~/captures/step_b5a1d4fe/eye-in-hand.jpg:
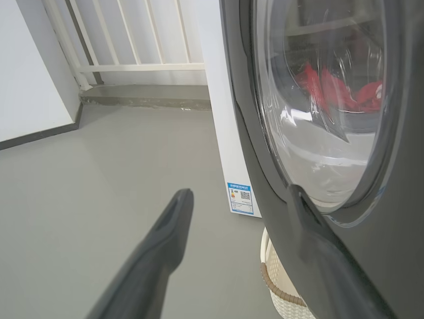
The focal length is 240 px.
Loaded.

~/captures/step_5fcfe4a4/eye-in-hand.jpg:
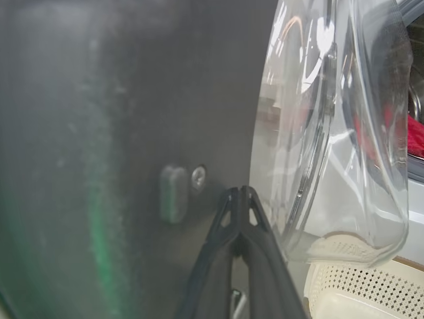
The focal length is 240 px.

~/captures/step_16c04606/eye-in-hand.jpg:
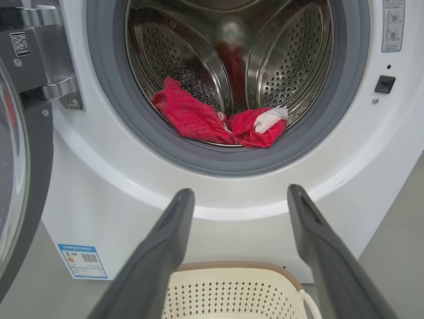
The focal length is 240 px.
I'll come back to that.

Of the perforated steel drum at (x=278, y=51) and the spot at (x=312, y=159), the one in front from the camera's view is the spot at (x=312, y=159).
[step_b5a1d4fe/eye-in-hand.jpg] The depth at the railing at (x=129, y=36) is 127 cm.
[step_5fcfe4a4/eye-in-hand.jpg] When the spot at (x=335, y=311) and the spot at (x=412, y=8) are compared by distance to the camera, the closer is the spot at (x=412, y=8).
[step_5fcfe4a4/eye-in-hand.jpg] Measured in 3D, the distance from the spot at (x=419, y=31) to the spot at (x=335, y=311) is 70 cm.
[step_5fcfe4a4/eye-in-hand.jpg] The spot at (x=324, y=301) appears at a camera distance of 51 cm.
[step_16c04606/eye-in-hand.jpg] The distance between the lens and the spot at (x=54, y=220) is 42 cm.
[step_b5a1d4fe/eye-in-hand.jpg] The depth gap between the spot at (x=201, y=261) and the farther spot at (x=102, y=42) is 78 cm.
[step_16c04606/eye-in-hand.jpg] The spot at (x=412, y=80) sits 27 cm from the camera.
